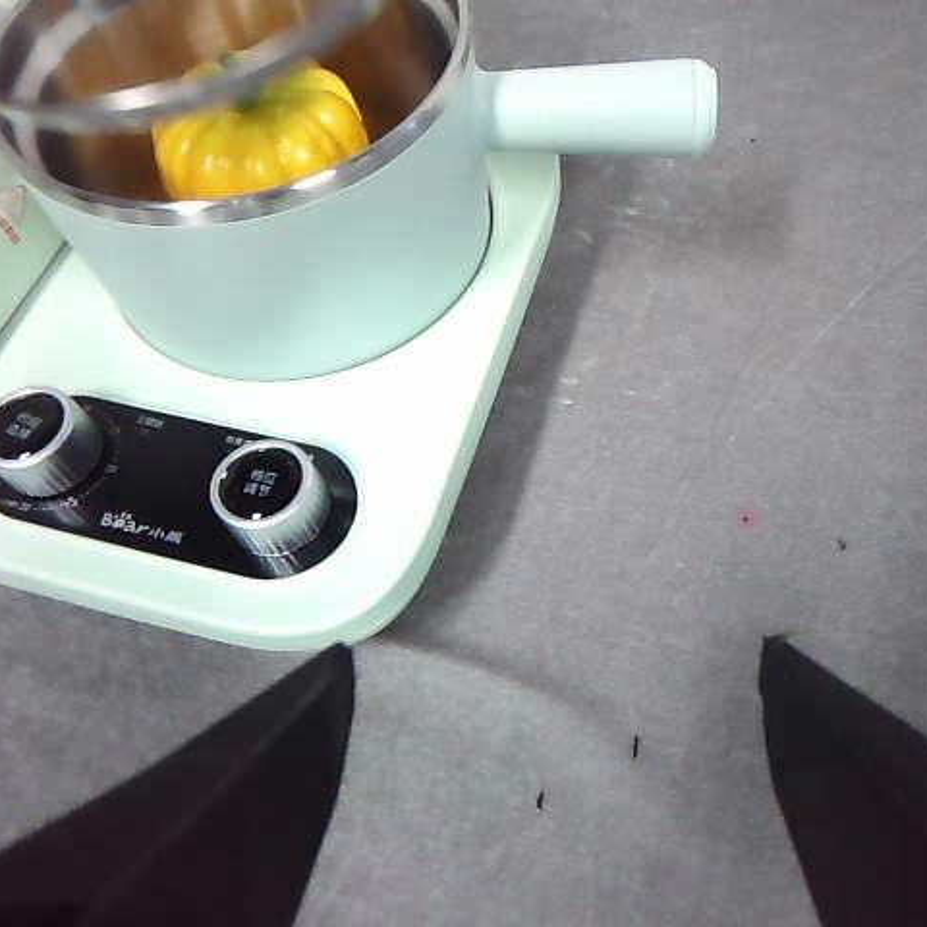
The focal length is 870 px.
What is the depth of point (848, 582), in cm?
33.4
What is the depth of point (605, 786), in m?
0.30
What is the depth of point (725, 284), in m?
0.41
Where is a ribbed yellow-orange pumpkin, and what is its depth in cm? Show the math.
Pixel: (257, 132)
Opposite edges: (161, 178), (355, 102)
Apparent size = sqrt((355 - 161)^2 + (178 - 102)^2) = 208 px
Actual size ≈ 7.7 cm
Distance from the camera = focal length * actual size / apparent size = 870 * 7.7 / 208 = 32.2 cm
